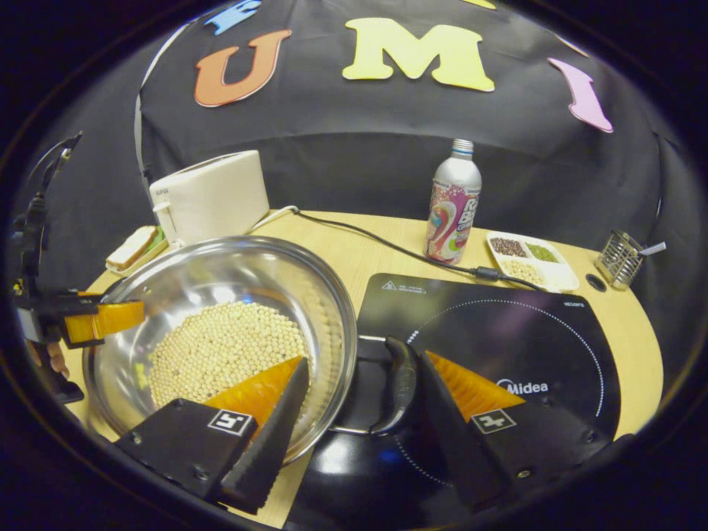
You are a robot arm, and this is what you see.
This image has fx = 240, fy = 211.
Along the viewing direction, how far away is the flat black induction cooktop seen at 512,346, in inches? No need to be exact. about 6in
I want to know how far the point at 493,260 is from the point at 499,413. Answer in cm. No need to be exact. about 33cm
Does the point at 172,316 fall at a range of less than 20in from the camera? yes
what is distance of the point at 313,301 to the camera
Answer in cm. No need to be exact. about 21cm
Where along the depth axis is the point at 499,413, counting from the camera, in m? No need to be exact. about 0.06m
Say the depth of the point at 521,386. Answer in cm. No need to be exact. about 12cm
